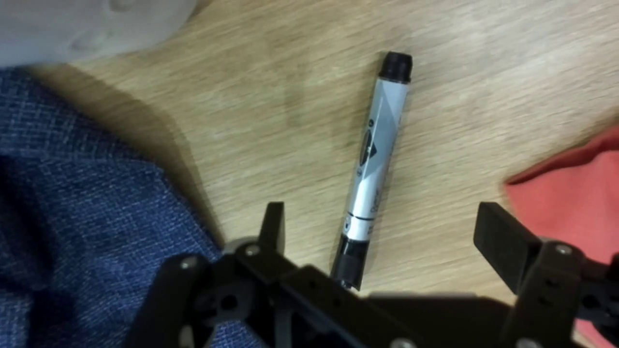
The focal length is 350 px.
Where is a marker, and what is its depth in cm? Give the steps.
Location: (390, 90)
Edges: (356, 166), (386, 173)
Apparent size = sqrt((386 - 356)**2 + (173 - 166)**2) = 31 px
Physical size ~ 1.5 cm
Depth = focal length * physical size / apparent size = 350 * 1.5 / 31 = 16.9 cm
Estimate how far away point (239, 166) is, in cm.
19.6
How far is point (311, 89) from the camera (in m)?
0.181
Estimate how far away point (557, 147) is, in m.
0.192
